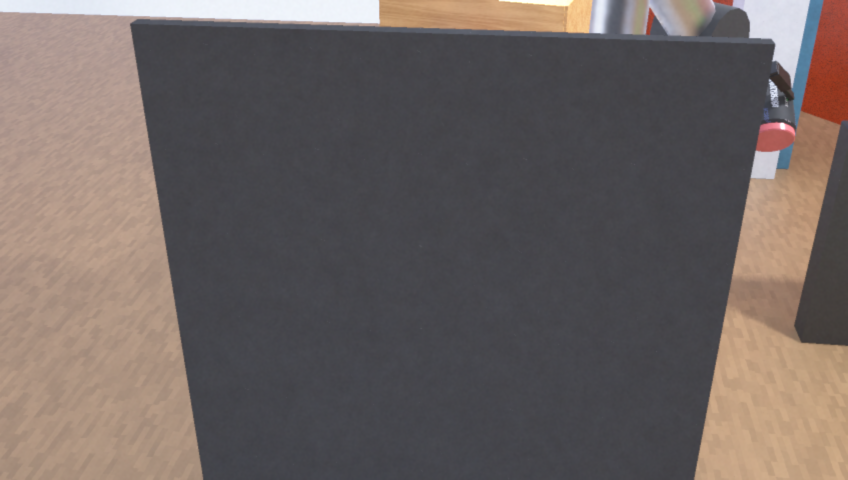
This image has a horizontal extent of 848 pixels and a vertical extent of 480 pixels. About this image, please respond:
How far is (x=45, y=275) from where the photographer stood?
3.110 metres

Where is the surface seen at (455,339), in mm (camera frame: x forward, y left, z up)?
(1092, -39, -122)

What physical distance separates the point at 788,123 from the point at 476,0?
66.0 cm

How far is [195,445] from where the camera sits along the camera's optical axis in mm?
2338

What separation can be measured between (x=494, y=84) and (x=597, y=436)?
1.581ft

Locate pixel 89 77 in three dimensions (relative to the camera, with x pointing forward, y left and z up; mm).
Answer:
(5040, 1888, 917)

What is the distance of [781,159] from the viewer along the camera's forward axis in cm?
386.7

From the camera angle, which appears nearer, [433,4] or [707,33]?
[707,33]

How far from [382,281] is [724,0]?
425.9 centimetres

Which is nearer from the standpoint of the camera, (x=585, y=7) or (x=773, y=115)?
(x=773, y=115)

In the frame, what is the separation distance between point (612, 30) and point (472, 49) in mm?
396

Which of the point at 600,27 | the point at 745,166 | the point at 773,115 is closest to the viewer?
the point at 745,166

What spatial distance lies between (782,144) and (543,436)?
2.552ft

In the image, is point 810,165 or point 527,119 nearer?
point 527,119

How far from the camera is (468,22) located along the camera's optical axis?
185.5cm

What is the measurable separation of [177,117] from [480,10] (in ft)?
3.220

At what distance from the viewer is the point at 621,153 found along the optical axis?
951mm

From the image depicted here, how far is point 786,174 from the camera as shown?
384.1cm

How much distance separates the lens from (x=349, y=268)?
106.3cm

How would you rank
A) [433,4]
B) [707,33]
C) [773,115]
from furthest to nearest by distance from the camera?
[433,4] > [773,115] > [707,33]

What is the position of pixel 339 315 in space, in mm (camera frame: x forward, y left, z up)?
(1097, 104, -93)

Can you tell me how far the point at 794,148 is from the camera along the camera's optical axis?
13.435ft

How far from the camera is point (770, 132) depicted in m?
1.553
